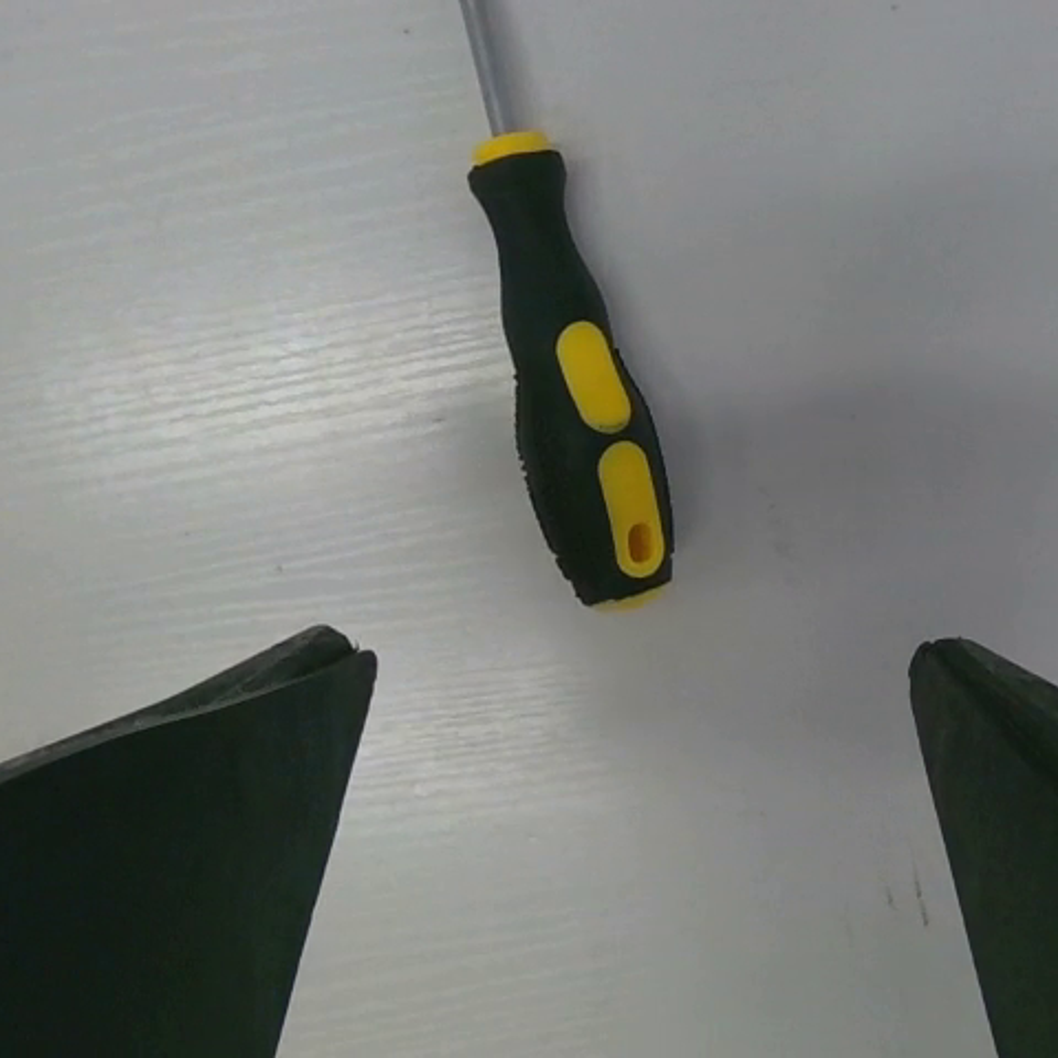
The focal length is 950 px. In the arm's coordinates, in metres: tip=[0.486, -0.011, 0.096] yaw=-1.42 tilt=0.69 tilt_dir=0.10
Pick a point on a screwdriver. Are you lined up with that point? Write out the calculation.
Screwdriver: at (583, 430)
Spot straight below the gripper: (630, 567)
Offset right in the image: about -0.010 m
Offset up in the image: about 0.029 m
Image right, in the arm's axes = (cos(yaw), sin(yaw)) = (cos(-1.42), sin(-1.42)) = (0.150, -0.989)
Image up, in the arm's axes = (-sin(yaw), cos(yaw)) = (0.989, 0.150)
Move = offset right * image right + offset up * image up = -0.010 * (0.150, -0.989) + 0.029 * (0.989, 0.150) = (0.027, 0.014) m
Goal = tip + move = (0.486, -0.011) + (0.027, 0.014) = (0.513, 0.003) m
Length of the move = sqrt(0.027^2 + 0.014^2) = 0.030 m
Lined up (within 0.02 m)? 0.030 >= 0.02, so no
